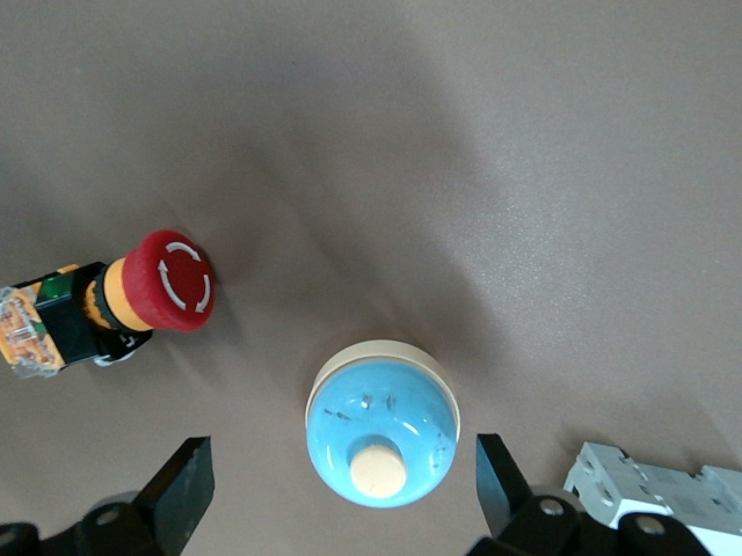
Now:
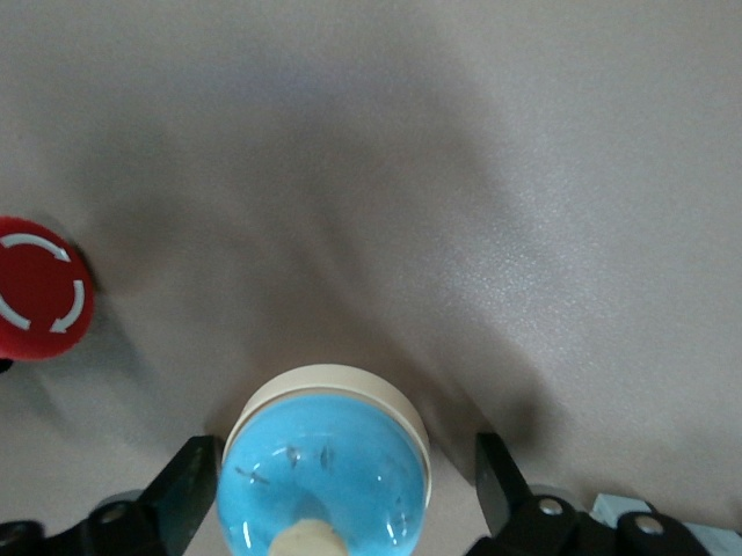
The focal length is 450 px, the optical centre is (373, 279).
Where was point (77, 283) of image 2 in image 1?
[205, 276]
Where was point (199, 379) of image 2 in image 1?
[288, 348]
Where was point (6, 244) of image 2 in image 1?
[169, 250]
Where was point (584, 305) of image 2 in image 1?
[577, 300]
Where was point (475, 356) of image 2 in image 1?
[494, 336]
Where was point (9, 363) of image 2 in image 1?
[150, 334]
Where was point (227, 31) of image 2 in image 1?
[322, 98]
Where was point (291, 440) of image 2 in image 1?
[364, 391]
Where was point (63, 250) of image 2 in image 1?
[196, 253]
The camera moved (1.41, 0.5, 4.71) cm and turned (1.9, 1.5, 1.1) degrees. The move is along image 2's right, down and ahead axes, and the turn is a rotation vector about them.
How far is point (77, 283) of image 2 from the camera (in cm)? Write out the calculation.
Match in image 1: (205, 276)
Lens distortion: small
With the camera's turn undone = (205, 276) rotated by (-1.9, -1.5, -1.1) degrees = (191, 294)
Disparity in x = 191 − 77 = 114 px
Pixels from centre = 191 − 373 = -182 px
Depth = (focal length × move right − pixels from centre × move ahead) ÷ disparity = (450 × 1.41 − (-182) × 4.71) ÷ 114 = (634.5 − (-857.22)) ÷ 114 = 1491.72 ÷ 114 = 13.1 cm
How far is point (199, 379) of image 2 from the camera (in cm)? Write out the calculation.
Match in image 1: (288, 348)
Lens distortion: small
With the camera's turn undone = (288, 348) rotated by (-1.9, -1.5, -1.1) degrees = (277, 366)
Disparity in x = 277 − 199 = 78 px
Pixels from centre = 277 − 373 = -96 px
Depth = (focal length × move right − pixels from centre × move ahead) ÷ disparity = (450 × 1.41 − (-96) × 4.71) ÷ 78 = (634.5 − (-452.16)) ÷ 78 = 1086.66 ÷ 78 = 13.9 cm
